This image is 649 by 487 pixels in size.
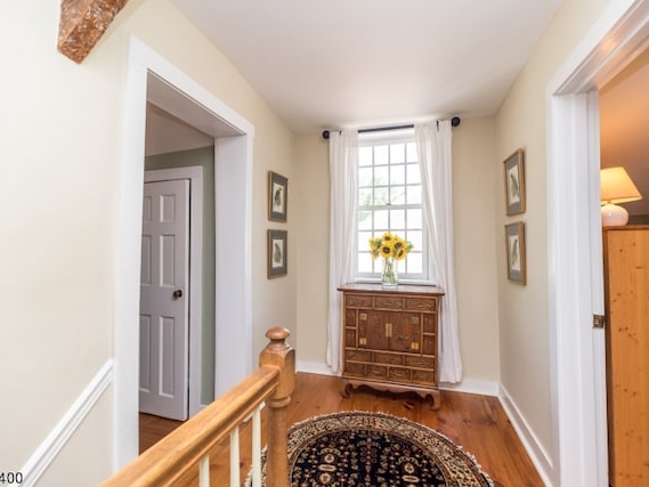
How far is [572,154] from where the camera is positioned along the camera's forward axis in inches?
59.8

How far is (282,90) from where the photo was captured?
7.88 feet

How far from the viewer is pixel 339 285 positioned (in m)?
2.98

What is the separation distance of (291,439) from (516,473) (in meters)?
1.37

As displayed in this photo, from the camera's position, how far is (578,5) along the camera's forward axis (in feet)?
4.43

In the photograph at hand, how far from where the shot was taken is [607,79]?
1433 millimetres

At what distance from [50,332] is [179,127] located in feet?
6.23

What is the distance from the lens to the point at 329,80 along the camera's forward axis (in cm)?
223

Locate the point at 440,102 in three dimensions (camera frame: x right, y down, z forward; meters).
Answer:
(0.98, -1.19, 2.52)

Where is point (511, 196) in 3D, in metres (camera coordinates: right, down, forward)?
(1.40, -0.35, 2.23)

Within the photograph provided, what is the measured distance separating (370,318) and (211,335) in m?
1.32

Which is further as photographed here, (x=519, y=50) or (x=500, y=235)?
(x=500, y=235)

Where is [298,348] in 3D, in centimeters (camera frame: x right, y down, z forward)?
(-28, 112, 319)

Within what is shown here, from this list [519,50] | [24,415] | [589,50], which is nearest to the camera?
[24,415]

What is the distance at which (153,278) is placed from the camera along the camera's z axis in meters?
2.57

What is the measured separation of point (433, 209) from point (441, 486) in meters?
2.04

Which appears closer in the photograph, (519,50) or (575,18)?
(575,18)

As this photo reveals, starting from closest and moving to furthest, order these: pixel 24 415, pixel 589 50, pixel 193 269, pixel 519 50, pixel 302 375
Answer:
1. pixel 24 415
2. pixel 589 50
3. pixel 519 50
4. pixel 193 269
5. pixel 302 375

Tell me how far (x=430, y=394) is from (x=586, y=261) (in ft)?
5.03

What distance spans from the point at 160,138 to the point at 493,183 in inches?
117

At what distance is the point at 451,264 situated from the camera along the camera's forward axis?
271 cm

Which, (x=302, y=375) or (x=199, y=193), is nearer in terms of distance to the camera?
(x=199, y=193)

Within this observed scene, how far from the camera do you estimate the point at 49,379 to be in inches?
40.6
